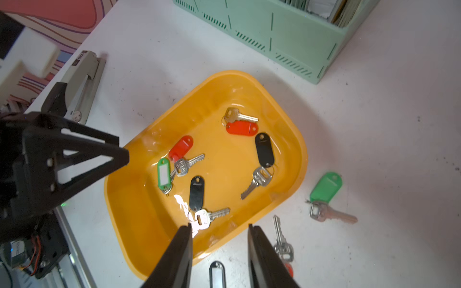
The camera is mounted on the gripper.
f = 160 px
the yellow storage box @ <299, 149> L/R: right
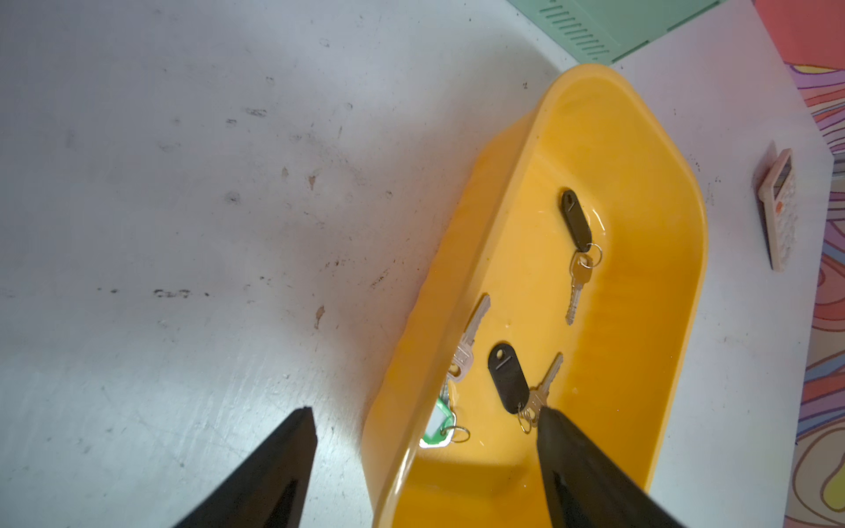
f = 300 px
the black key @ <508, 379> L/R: right
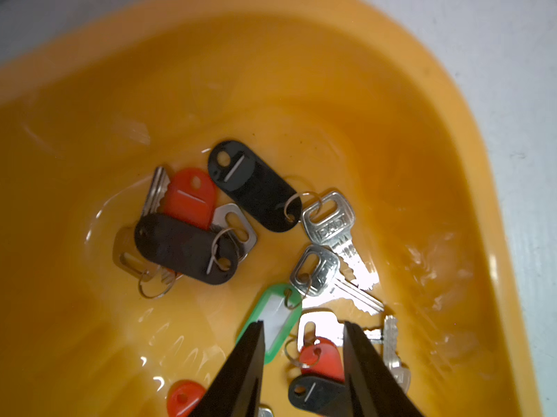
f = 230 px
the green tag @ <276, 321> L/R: left
